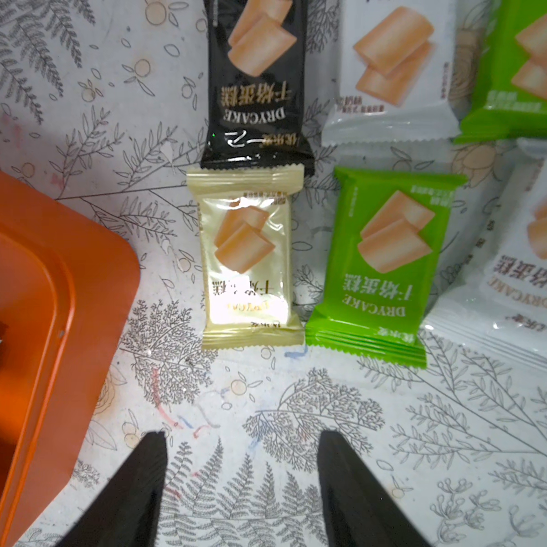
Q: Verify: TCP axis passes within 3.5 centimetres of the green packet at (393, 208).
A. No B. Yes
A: A
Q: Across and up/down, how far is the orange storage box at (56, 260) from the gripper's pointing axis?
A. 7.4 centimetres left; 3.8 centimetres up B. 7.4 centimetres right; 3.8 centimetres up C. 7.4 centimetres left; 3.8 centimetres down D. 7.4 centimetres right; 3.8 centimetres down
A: A
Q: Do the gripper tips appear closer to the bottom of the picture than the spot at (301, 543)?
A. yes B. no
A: B
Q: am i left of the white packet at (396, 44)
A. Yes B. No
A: A
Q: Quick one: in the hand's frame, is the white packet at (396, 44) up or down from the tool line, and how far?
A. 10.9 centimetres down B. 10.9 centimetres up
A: B
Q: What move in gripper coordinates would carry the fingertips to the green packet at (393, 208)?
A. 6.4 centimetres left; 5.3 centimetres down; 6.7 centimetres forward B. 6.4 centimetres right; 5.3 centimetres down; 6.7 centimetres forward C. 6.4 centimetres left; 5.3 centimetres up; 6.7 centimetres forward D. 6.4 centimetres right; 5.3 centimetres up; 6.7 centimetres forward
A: D
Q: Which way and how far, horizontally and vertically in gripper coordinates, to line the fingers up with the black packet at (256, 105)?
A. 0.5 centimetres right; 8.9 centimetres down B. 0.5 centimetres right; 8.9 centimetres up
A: B
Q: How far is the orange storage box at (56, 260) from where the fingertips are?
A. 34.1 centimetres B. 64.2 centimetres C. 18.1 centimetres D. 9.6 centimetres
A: D
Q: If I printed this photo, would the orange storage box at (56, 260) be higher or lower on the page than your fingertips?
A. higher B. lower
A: A
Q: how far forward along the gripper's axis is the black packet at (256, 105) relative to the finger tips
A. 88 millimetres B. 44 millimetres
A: A
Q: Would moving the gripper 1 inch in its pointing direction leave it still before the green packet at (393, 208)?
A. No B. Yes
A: B
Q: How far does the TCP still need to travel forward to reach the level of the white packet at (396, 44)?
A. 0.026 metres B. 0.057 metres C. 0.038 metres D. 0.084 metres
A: D
